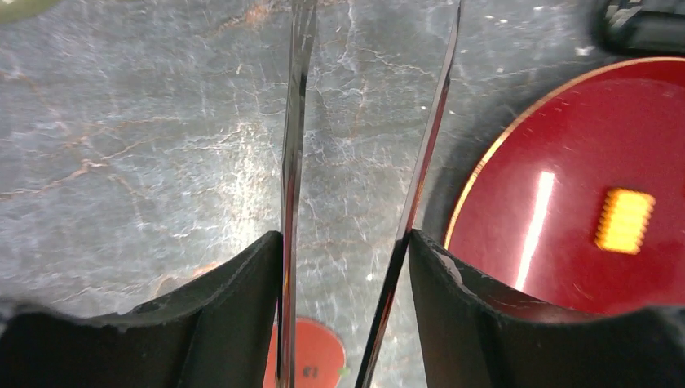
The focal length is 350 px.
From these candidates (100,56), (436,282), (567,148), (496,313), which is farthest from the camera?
(567,148)

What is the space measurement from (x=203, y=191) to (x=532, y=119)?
24.1cm

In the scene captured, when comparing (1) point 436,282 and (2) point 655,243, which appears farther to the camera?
(2) point 655,243

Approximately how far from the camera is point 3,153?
233mm

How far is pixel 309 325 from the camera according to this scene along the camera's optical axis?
0.272 m

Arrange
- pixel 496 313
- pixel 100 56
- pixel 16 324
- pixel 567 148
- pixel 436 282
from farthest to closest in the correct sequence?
pixel 567 148
pixel 100 56
pixel 436 282
pixel 496 313
pixel 16 324

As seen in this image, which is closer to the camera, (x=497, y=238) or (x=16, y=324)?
(x=16, y=324)

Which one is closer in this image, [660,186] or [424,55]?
[424,55]

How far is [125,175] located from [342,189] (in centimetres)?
15.0

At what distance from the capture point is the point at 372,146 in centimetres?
25.1

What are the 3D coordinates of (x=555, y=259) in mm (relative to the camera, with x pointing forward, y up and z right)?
(274, -52, 169)

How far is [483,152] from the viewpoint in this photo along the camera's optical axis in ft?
0.846

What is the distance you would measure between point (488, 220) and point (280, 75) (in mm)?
184

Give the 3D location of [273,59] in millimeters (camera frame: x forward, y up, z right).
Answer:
(236, 90, -46)

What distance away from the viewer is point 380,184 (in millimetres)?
256

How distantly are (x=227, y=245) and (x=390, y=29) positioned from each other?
7.44 inches

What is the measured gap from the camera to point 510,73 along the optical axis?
9.81 inches

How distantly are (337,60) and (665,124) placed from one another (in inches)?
9.93

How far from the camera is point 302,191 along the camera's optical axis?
253 mm

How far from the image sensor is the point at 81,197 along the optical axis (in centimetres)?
24.2

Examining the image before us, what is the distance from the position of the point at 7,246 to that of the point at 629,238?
0.453 meters

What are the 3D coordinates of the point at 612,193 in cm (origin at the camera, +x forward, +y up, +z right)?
(26.5, 0.1, 20.7)

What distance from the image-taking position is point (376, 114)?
24.7 centimetres
